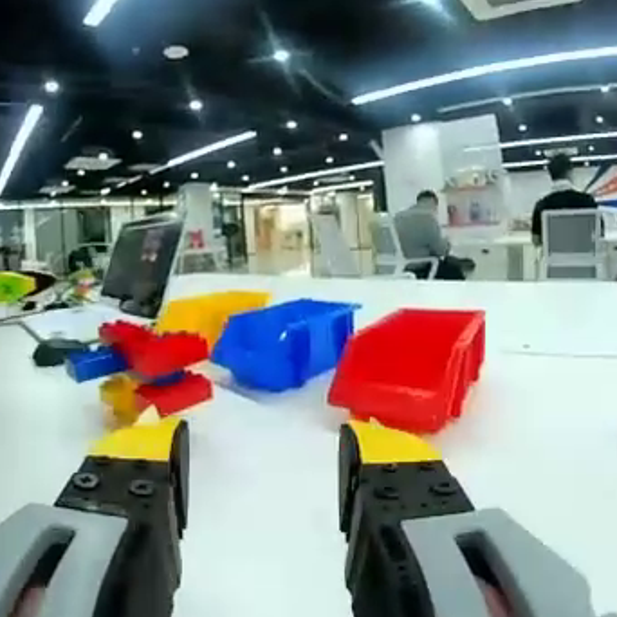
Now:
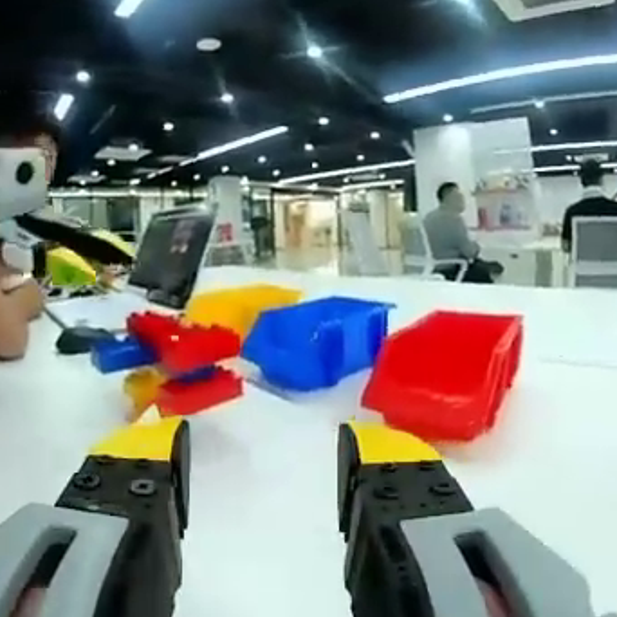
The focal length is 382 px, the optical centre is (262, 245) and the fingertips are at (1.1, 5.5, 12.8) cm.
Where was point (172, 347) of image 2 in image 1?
[143, 354]
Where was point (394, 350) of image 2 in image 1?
[357, 349]
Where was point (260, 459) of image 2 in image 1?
[235, 459]
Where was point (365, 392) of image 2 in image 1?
[330, 390]
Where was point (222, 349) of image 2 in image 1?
[191, 354]
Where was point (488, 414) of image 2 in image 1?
[451, 406]
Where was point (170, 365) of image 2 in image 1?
[142, 371]
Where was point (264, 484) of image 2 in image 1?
[237, 482]
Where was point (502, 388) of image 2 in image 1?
[466, 381]
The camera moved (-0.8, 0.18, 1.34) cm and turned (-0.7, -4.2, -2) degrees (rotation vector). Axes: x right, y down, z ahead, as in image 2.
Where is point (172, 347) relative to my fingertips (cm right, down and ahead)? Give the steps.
Same point in image 1: (143, 354)
Lens distortion: small
Without the rotation = (143, 354) rotated by (0.7, 4.2, 2) degrees = (170, 343)
Disparity in y = 343 - 347 = -4 px, too small to triangulate
Depth ~ 29.4 cm
Right of the camera ~ -7.3 cm
Down from the camera ~ 8.2 cm
Offset = (right, down, depth) - fingertips = (-7.3, 8.2, 29.4) - (1.1, 5.5, 12.8) = (-8.4, 2.7, 16.6) cm
Would closing now pinch that exact spot? no
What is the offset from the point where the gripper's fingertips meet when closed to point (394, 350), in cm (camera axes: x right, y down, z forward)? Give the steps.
Same point in image 1: (357, 349)
Lens distortion: too large to triangulate
Depth ~ 32.9 cm
Right of the camera ~ 12.2 cm
Down from the camera ~ 9.8 cm
Offset = (right, down, depth) - fingertips = (12.2, 9.8, 32.9) - (1.1, 5.5, 12.8) = (11.1, 4.3, 20.1) cm
Would closing now pinch that exact spot? no
